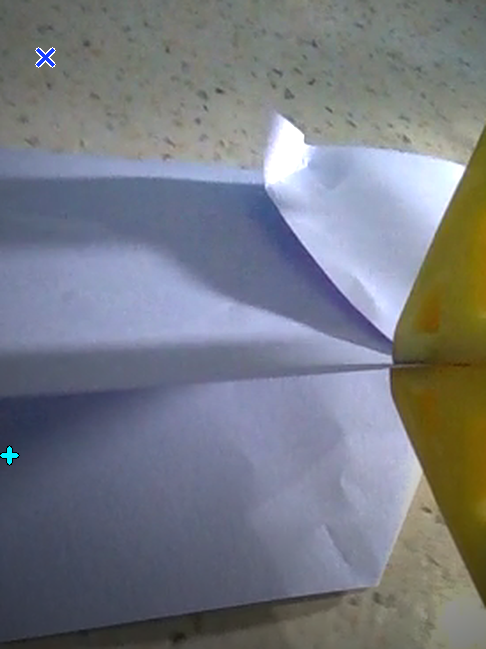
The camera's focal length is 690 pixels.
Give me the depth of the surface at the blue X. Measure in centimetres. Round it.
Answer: 17
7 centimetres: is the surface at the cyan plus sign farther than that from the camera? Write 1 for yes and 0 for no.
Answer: 1
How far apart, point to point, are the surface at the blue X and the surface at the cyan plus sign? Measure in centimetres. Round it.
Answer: 11
